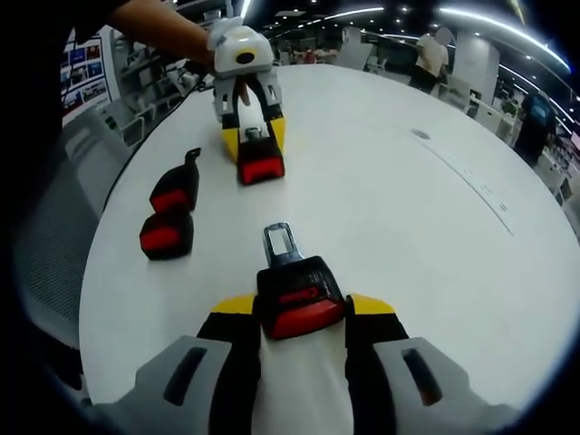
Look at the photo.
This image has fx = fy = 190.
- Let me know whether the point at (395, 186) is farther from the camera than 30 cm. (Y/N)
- N
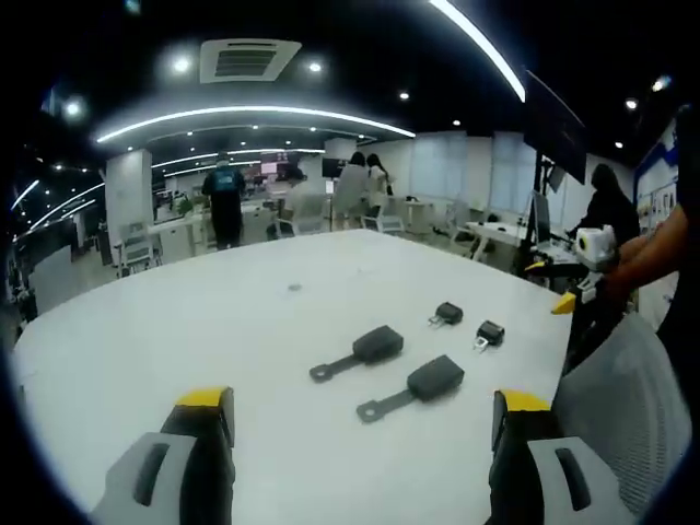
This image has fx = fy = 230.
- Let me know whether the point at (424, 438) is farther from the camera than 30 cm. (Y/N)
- N
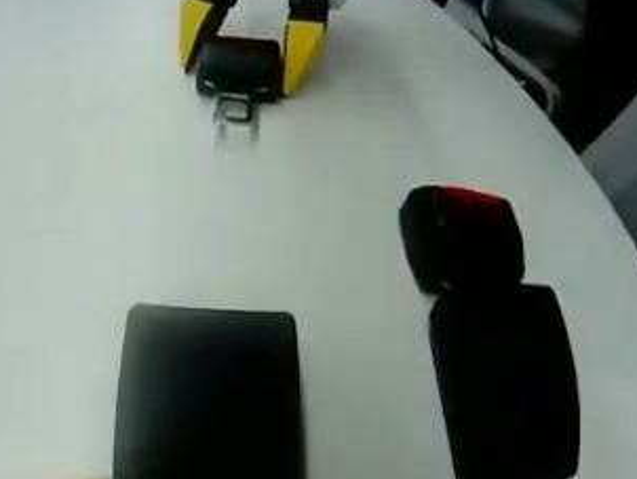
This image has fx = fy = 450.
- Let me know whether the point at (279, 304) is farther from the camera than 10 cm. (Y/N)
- Y
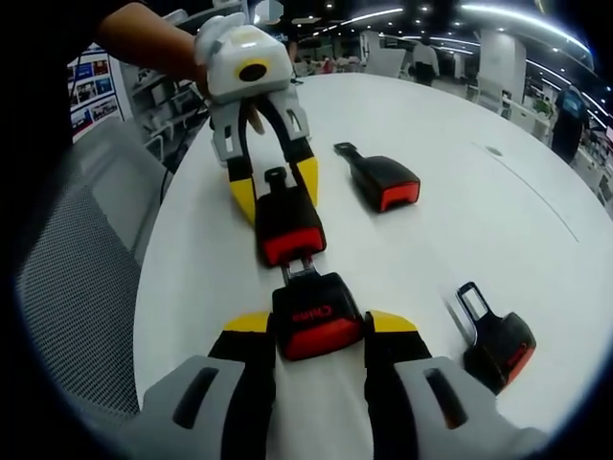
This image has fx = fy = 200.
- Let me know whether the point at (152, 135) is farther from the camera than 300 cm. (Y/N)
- N
